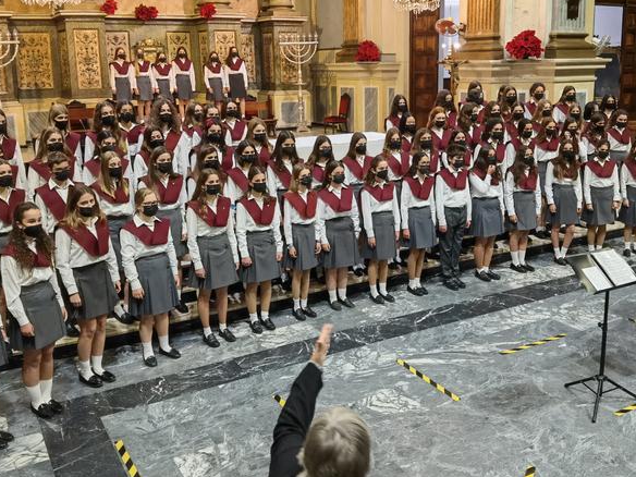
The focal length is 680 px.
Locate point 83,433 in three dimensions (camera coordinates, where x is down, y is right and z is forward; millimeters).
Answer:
(1466, -1766, 5364)

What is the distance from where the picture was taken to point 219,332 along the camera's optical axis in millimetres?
7135

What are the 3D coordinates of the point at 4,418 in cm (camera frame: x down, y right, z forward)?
(139, -243, 554)

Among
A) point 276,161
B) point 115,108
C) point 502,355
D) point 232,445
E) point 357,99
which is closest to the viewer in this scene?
point 232,445

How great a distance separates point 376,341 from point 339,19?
1359 centimetres

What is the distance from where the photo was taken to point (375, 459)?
4.95 metres

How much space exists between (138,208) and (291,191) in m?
1.67

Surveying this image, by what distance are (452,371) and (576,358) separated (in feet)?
3.98

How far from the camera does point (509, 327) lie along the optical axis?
7081 millimetres

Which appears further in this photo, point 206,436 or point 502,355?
point 502,355

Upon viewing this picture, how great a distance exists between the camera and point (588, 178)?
876cm

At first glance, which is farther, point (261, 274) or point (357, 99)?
point (357, 99)

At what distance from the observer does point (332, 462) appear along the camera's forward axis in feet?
7.14

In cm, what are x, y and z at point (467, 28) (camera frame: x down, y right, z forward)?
(-418, 299, 1322)

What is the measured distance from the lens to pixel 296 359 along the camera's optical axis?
6.47 metres

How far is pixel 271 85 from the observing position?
18.5m

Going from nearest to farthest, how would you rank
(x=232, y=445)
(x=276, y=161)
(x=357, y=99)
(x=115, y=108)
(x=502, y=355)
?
(x=232, y=445) < (x=502, y=355) < (x=276, y=161) < (x=115, y=108) < (x=357, y=99)

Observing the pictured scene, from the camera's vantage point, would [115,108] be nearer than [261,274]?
No

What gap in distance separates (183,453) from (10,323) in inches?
63.6

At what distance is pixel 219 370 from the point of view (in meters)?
6.33

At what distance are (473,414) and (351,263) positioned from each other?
98.1 inches

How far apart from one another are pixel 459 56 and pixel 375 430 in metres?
9.75

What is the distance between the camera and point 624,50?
14.8 metres
